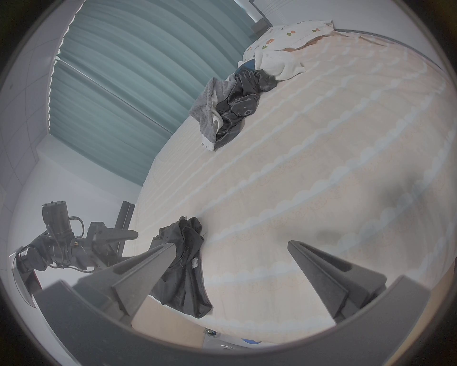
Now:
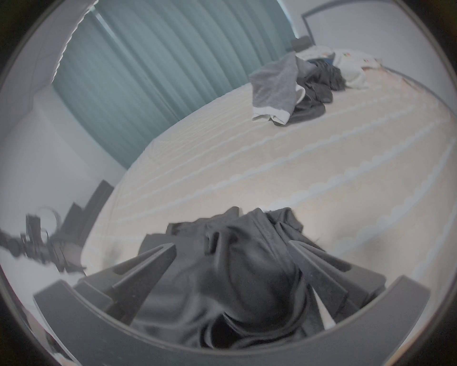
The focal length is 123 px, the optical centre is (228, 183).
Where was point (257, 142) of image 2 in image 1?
[199, 168]
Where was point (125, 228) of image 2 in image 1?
[144, 235]
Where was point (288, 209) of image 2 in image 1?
[194, 217]
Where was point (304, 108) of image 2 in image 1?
[225, 131]
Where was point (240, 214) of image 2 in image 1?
[185, 220]
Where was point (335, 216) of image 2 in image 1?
[214, 221]
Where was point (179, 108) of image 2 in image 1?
[169, 123]
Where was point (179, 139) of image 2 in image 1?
[169, 161]
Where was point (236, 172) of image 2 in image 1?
[187, 193]
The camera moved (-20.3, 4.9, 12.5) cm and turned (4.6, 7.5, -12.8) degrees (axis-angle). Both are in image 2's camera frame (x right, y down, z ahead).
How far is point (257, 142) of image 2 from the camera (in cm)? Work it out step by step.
In image 1: (199, 168)
Lens distortion: small
Corrected for the turn = (199, 168) rotated by (-4.6, -7.5, 12.8) degrees = (185, 169)
Parallax in x = 185 - 257 = -72 px
Pixels from centre = 185 - 228 = -43 px
Depth = (focal length · move right - pixels from centre · move ahead) / parallax = (123 · (-20.3) - (-43) · 12.5) / (-72) = (-2496.9 - (-537.5)) / (-72) = -1959.4 / (-72) = 27.2 cm
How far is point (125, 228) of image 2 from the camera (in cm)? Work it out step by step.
In image 1: (144, 235)
Lens distortion: too large to triangulate
Depth ≈ 31.9 cm
